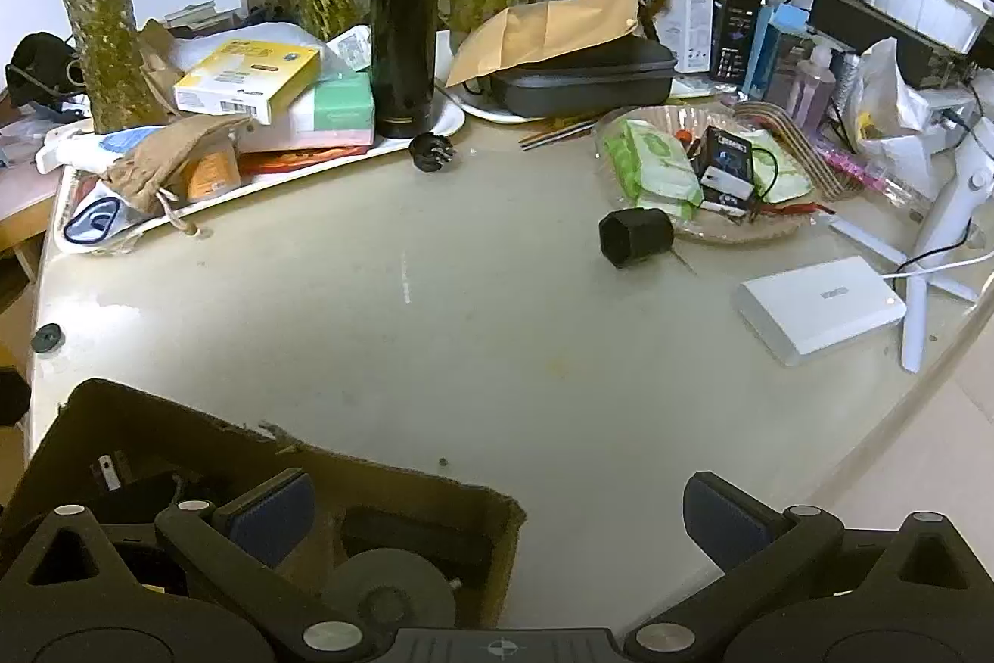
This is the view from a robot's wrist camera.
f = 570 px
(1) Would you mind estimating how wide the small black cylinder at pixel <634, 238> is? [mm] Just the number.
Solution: 42
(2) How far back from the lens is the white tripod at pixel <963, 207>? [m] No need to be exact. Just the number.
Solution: 0.37
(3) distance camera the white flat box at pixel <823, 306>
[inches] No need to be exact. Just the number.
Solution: 16
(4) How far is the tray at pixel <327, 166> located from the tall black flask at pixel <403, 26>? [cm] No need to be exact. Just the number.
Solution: 15
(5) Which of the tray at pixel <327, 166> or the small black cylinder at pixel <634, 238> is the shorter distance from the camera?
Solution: small black cylinder
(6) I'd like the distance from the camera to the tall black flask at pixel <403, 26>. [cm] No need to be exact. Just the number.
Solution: 46
